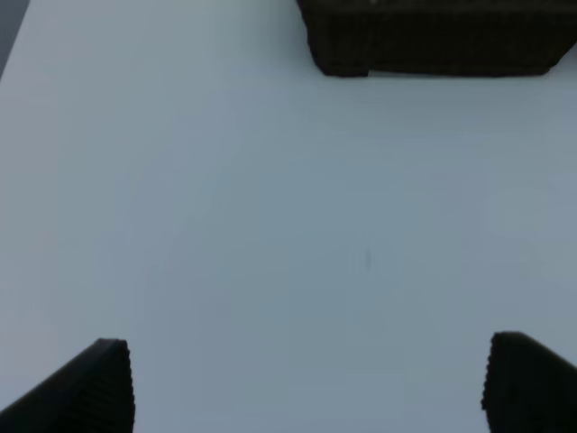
the surface at (277, 393) or the surface at (237, 151) farther away: the surface at (237, 151)
farthest of the surface at (404, 41) and the surface at (35, 318): the surface at (404, 41)
the surface at (343, 19) camera depth: 0.489 m
distance camera to the surface at (71, 335): 0.420 m
the surface at (465, 73) depth estimate: 0.551 m
point-to-point distance the surface at (35, 318)–the surface at (465, 73): 0.450 m
the surface at (404, 41) distance from the surface at (343, 19): 0.064 m
